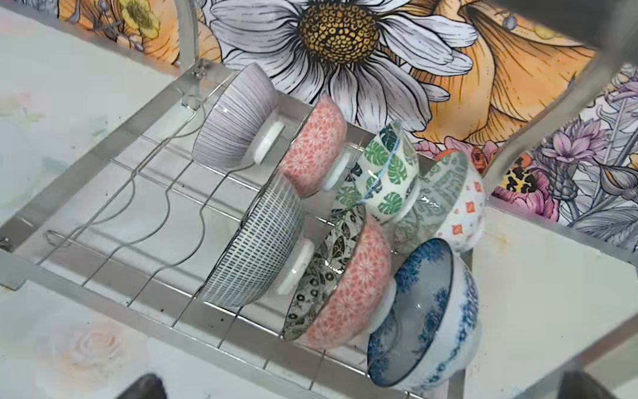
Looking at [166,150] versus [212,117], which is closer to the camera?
[212,117]

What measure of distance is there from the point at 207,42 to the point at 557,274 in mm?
556

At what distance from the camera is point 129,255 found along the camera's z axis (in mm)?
402

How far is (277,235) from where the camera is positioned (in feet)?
0.980

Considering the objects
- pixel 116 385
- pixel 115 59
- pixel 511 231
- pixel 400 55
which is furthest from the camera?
pixel 115 59

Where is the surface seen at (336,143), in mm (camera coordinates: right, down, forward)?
(19, -51, 381)

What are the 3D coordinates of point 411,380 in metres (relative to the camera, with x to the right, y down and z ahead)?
(0.065, 0.114, 0.277)

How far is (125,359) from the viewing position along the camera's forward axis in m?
0.349

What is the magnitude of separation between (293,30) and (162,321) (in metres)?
0.349

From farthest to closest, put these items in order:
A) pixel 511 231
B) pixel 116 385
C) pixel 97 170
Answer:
pixel 511 231 → pixel 97 170 → pixel 116 385

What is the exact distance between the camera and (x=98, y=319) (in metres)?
0.363

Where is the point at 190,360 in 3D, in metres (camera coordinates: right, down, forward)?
(-0.104, 0.123, 0.357)

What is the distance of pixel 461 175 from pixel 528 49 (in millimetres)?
190

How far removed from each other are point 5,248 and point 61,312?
6.8cm

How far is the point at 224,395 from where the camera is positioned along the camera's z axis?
1.134 feet

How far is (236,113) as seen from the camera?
14.80 inches

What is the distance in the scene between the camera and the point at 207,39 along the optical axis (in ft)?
1.853

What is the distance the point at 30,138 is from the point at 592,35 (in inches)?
20.83

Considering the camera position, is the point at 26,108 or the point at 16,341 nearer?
the point at 16,341

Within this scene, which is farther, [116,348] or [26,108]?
[26,108]

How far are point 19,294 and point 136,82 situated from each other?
28.5cm

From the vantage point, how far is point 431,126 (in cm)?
54.0

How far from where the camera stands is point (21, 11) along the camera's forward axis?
617mm
